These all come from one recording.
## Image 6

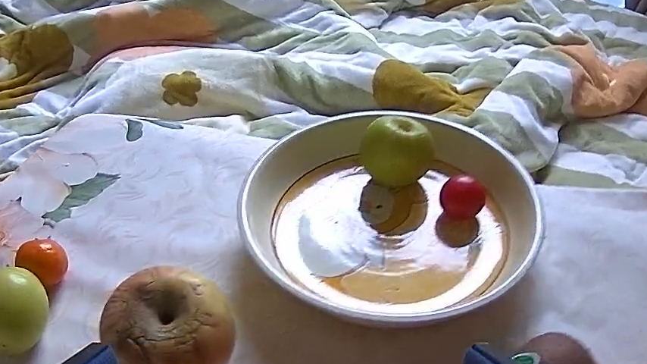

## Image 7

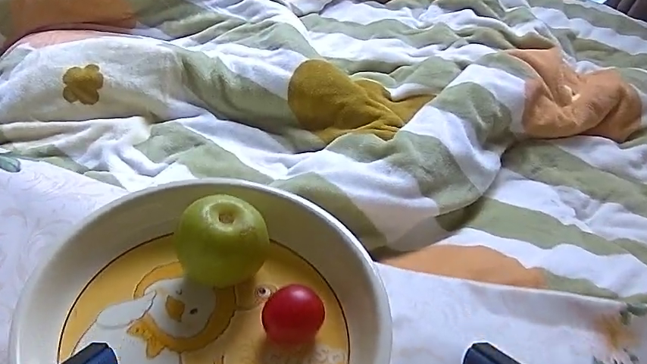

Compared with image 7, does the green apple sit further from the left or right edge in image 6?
left

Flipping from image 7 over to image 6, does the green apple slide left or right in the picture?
right

